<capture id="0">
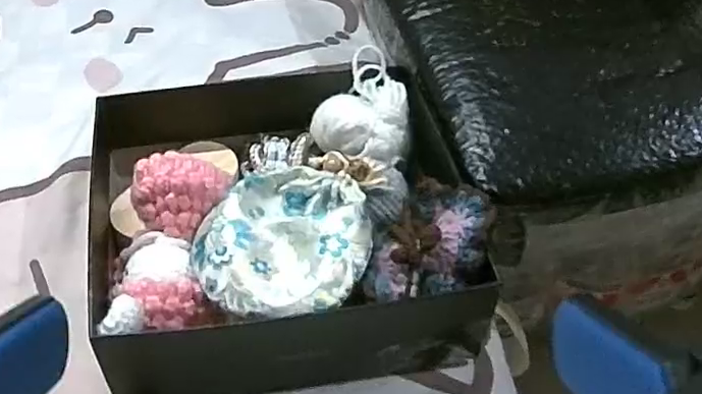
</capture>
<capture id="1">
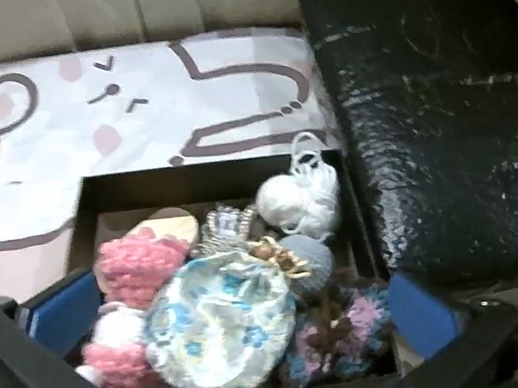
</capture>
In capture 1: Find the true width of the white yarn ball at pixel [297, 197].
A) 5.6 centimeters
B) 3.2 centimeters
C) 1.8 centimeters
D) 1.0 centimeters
A)
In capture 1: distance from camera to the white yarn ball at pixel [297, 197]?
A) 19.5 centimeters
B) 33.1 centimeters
B)
